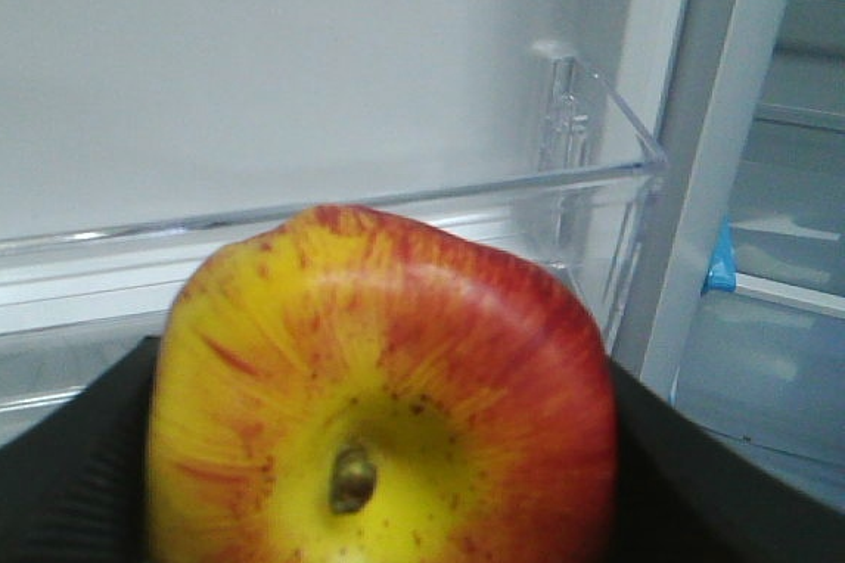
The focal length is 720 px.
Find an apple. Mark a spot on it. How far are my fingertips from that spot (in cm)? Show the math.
Where the fingertips would meet: at (376, 389), depth ≈ 12.0 cm
Apple: at (384, 410), depth ≈ 8.9 cm
Forward = object depth - fingertip depth = 8.9 - 12.0 = -3.1 cm
Right of the fingertips ≈ 0.1 cm
Down from the fingertips ≈ -0.5 cm
Total distance = sqrt(forward^2 + right^2 + down^2) = sqrt((-3.1)^2 + 0.1^2 + (-0.5)^2) = 3.1 cm
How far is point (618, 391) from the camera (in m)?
0.097
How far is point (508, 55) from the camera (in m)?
0.289
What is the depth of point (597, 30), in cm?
26.2
